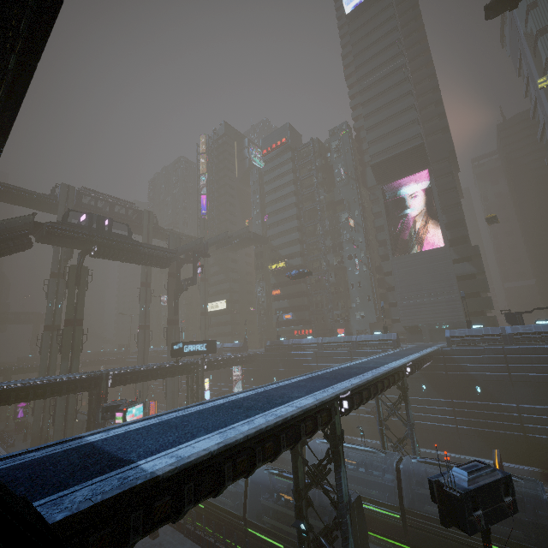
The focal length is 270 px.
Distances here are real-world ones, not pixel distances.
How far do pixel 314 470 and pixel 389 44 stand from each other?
69.9 metres

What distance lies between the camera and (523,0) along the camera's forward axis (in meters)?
50.5

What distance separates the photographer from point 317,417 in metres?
12.1

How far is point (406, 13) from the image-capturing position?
58.5m

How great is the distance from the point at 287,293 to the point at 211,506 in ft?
142

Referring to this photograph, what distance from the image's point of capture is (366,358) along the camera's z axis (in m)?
26.9

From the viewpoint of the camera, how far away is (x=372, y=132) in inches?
2084

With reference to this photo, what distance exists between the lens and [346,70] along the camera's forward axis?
6550cm

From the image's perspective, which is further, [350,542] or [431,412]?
[431,412]

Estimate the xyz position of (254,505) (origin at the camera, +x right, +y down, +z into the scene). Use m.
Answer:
(-1.44, 17.30, 20.47)

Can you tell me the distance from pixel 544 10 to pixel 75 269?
89405 millimetres

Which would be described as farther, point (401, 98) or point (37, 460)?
point (401, 98)

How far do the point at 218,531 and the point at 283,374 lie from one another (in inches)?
1091

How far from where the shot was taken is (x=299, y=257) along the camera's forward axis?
202 ft

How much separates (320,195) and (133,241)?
41.0m

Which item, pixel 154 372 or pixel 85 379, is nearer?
pixel 85 379

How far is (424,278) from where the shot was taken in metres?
46.4

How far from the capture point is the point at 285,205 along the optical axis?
65.8 m

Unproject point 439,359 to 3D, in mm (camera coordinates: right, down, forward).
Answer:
(20635, 10611, 34125)

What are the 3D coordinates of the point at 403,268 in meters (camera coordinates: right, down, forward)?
(23.04, -0.99, 48.66)

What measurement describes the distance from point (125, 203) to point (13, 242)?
33530 mm

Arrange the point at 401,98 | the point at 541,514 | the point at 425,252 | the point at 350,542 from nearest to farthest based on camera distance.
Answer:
the point at 350,542
the point at 541,514
the point at 425,252
the point at 401,98

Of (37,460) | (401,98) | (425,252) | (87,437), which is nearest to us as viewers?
(37,460)
